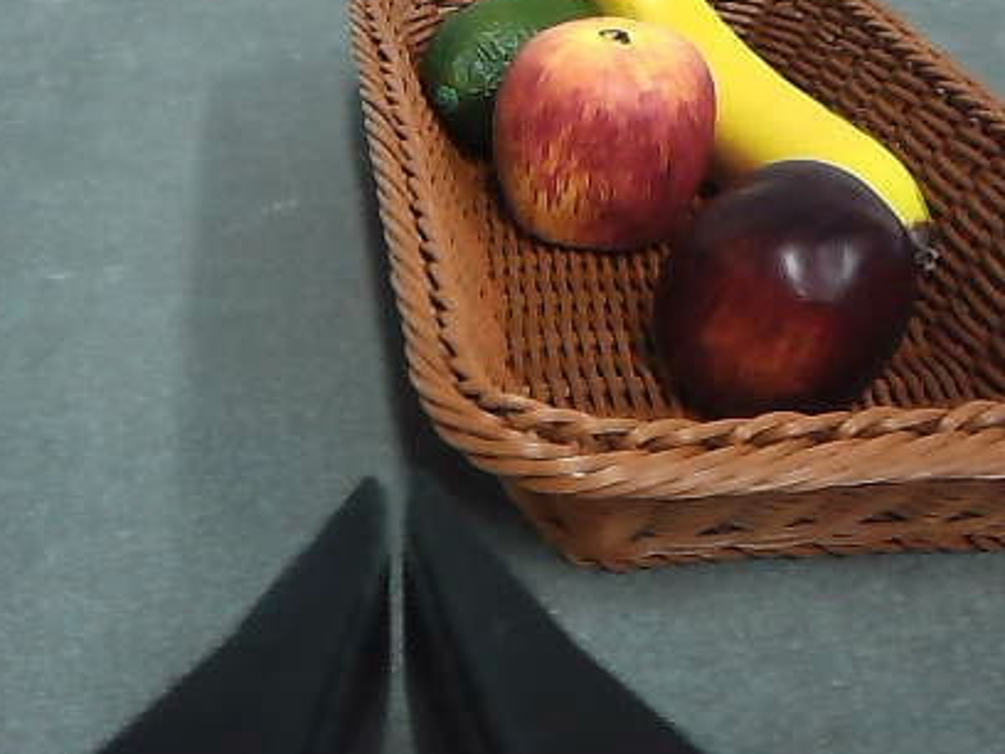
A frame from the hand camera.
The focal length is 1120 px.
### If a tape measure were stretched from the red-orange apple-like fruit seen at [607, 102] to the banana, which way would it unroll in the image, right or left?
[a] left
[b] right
b

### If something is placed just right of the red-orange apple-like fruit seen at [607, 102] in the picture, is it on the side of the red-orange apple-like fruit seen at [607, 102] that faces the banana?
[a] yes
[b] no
a

